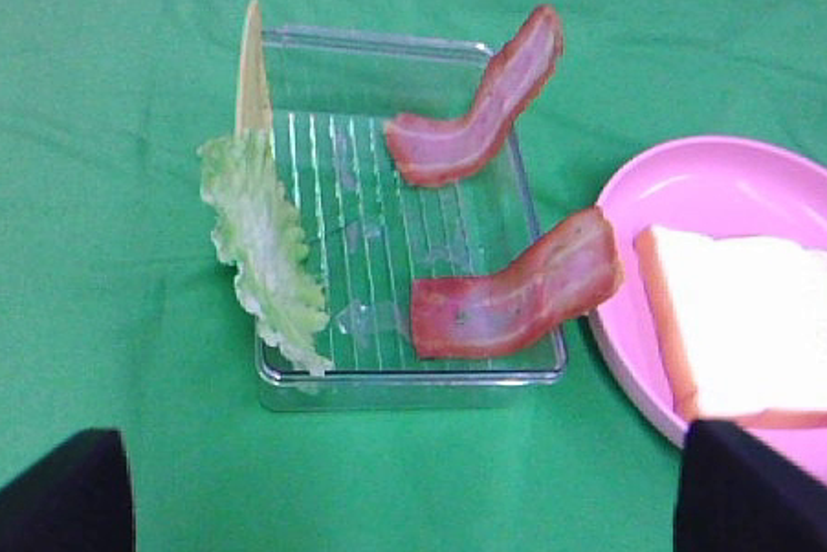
1. What's the along-axis gap between the gripper tips and the pink plate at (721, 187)?
In the pointing direction, the distance still to close between the jaws and the pink plate is 39.7 centimetres.
2. Give the lateral move that would center the gripper on the pink plate.
With respect to the gripper tips, the lateral displacement of the pink plate is 19.0 centimetres right.
